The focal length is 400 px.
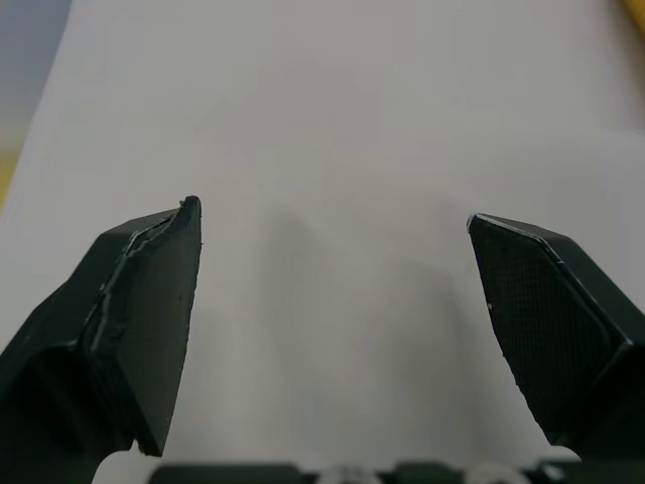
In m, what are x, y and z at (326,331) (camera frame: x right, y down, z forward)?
(0.001, 0.027, 0.118)

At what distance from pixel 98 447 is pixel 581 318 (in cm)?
7.8

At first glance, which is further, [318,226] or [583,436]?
[318,226]

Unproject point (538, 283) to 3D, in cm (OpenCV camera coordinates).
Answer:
(3.9, 0.8, 7.1)

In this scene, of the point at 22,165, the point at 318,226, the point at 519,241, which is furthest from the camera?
the point at 22,165

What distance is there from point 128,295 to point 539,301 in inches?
2.71

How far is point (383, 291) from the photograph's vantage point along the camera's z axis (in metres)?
0.117

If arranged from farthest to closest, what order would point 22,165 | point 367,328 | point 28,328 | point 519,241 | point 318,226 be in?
1. point 22,165
2. point 318,226
3. point 367,328
4. point 519,241
5. point 28,328

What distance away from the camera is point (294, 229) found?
139 millimetres

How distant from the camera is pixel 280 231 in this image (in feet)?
0.459

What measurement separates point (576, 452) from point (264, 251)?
0.100m

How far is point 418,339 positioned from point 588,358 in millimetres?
47

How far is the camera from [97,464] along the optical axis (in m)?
0.062

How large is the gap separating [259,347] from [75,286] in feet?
0.219

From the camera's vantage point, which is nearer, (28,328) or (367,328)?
(28,328)

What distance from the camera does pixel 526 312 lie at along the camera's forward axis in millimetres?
75

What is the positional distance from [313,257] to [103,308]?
80mm

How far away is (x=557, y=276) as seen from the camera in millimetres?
66

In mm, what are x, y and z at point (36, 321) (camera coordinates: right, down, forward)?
(-41, 11, 56)

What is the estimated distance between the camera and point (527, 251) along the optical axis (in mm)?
74

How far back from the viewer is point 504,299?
0.272ft

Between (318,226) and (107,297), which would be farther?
(318,226)

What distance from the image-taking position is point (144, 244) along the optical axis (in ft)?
0.223
